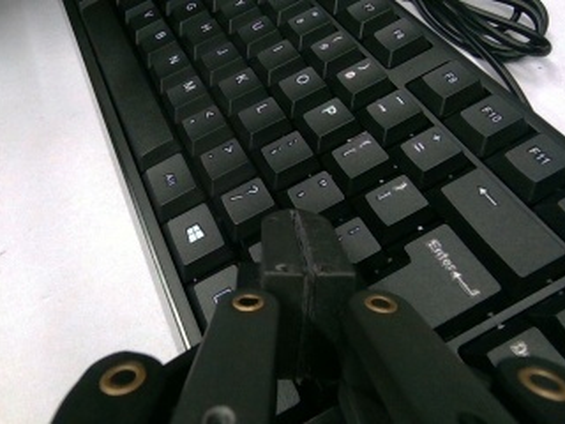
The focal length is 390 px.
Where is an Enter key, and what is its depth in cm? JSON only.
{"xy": [454, 265], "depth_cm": 10.0}
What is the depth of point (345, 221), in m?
0.114
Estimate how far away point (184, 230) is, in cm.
12.2
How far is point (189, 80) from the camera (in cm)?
15.4
